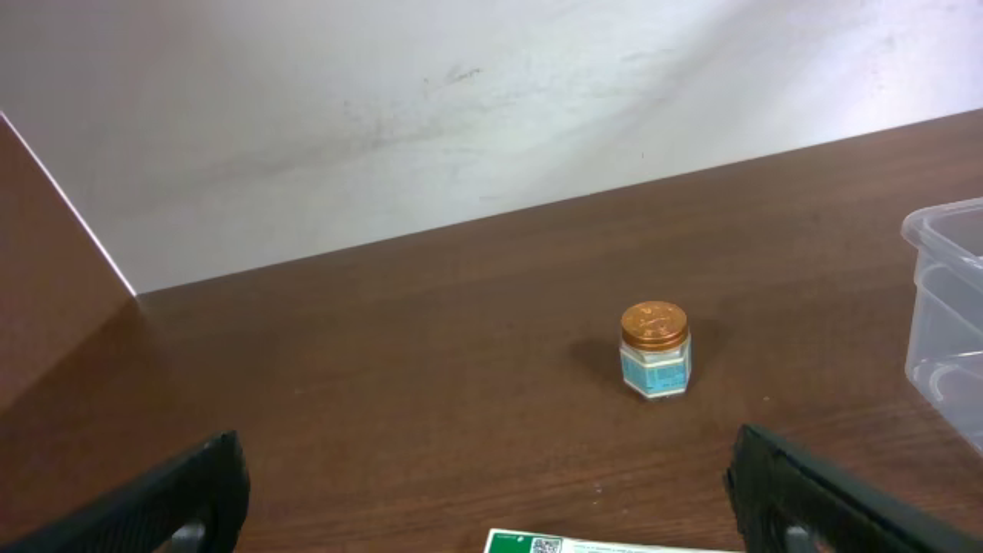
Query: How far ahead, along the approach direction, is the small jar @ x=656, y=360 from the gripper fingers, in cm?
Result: 18 centimeters.
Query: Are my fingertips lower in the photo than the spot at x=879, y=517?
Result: No.
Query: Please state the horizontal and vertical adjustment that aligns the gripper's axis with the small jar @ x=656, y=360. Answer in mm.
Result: 99 millimeters right / 104 millimeters down.
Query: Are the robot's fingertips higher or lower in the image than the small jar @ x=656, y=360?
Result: Lower.
